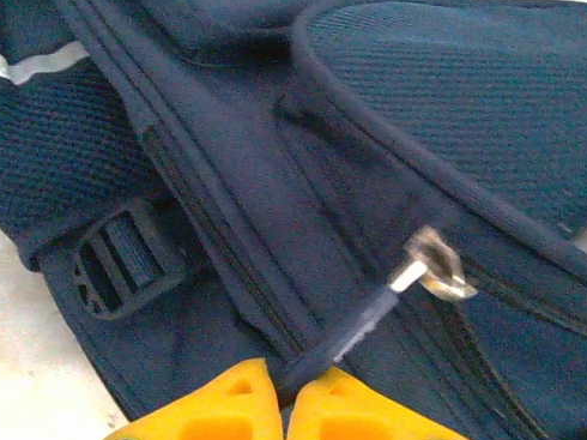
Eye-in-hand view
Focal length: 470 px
### 4 cm — is the metal slider at (437, 265) closer than that to the camera? Write 1 for yes and 0 for no.
0

### The point at (60, 339) closer than 50 cm to the lens? Write 1 for yes and 0 for no.
1

### If you stretched a string from the point at (258, 47) straight to the metal slider at (437, 265), how long would it be? Give it in centimeters. Digits only.
9.4

